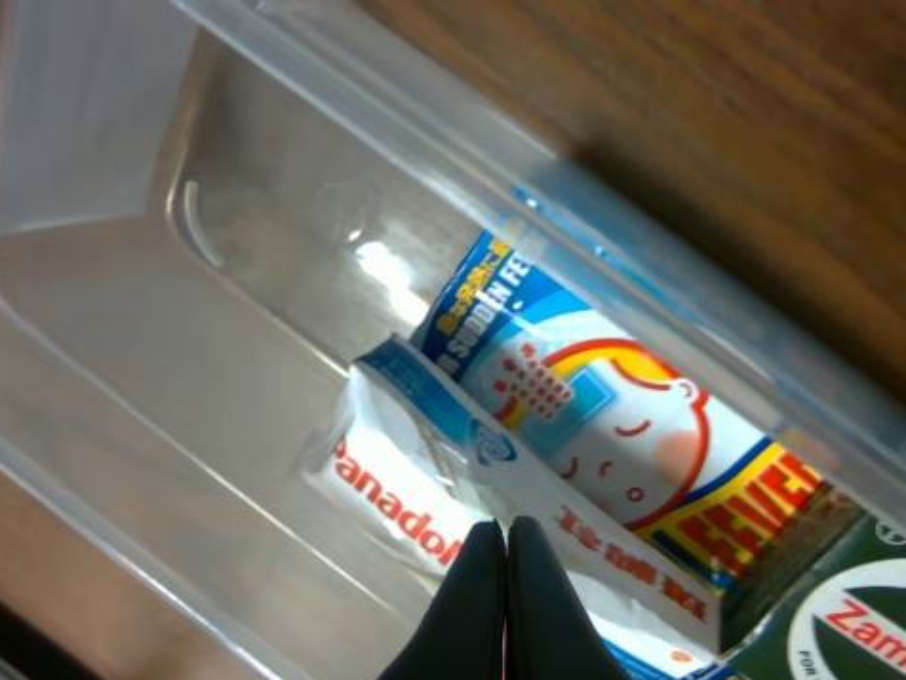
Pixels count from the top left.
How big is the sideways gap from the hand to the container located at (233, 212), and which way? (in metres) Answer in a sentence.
To line the gripper up with the container located at (233, 212), it needs to move 0.100 metres to the left.
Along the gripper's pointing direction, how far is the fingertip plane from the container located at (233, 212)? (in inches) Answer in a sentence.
In the gripper's forward direction, the gap from the tips to the container located at (233, 212) measures 6.0 inches.
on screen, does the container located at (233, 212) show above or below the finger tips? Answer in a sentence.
In the photo, the container located at (233, 212) is above the finger tips.
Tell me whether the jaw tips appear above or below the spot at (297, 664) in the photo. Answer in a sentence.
The jaw tips appear above the spot at (297, 664) in the photo.
